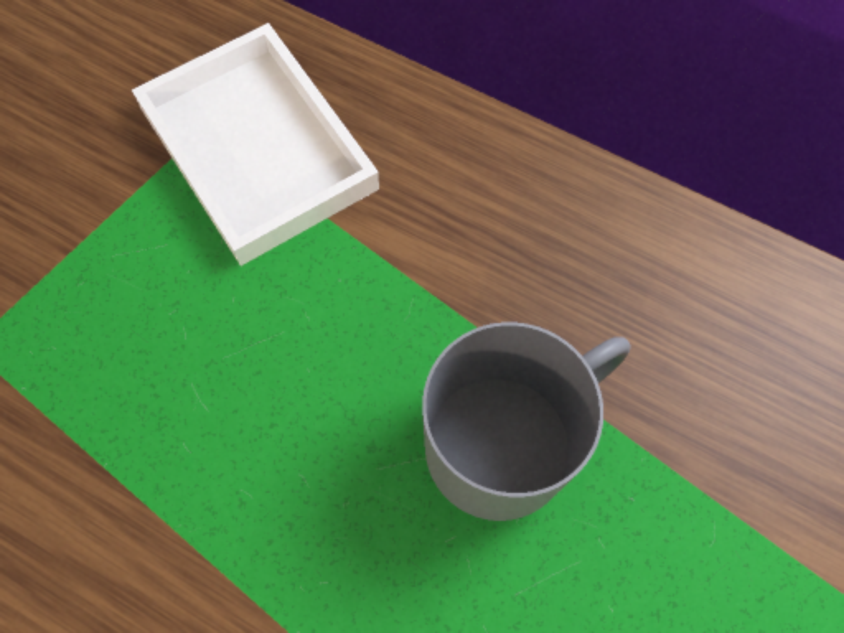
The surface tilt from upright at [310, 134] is 90°.
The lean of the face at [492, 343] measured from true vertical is 2°.
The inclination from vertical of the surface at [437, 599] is 90°.
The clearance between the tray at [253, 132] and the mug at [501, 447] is 14.0 centimetres.
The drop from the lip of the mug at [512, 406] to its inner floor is 8.0 centimetres.
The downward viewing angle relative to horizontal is 67°.
